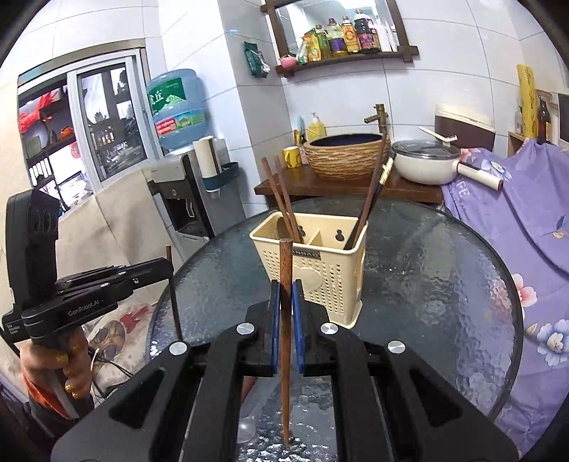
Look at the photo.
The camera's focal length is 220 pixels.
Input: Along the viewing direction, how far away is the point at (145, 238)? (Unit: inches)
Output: It's about 40 inches away.
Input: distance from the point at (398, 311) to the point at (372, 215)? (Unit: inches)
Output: approx 13 inches
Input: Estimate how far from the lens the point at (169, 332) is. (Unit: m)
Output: That's 0.35 metres.
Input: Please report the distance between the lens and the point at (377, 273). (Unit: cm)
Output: Around 39 centimetres.
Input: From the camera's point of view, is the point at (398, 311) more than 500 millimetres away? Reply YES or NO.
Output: NO
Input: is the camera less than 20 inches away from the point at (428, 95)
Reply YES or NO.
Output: NO
